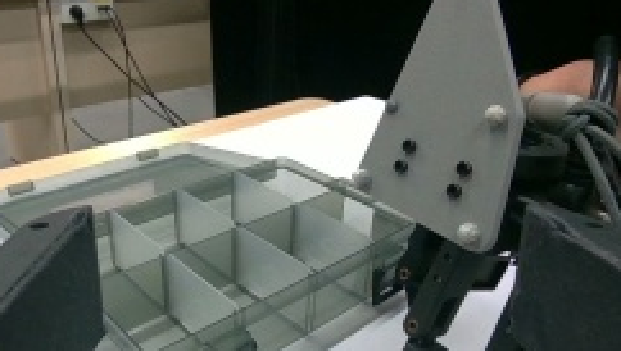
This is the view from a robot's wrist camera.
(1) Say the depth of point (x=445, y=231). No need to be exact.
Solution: 171 millimetres
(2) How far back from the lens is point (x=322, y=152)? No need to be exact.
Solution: 578 millimetres
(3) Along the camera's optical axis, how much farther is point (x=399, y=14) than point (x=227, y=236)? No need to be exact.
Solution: 671 millimetres
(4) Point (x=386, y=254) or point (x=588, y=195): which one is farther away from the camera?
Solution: point (x=386, y=254)
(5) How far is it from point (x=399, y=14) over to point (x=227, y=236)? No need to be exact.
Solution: 769 millimetres
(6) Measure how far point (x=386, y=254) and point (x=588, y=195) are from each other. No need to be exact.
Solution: 148 millimetres
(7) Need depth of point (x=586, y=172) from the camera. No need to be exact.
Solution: 177 millimetres
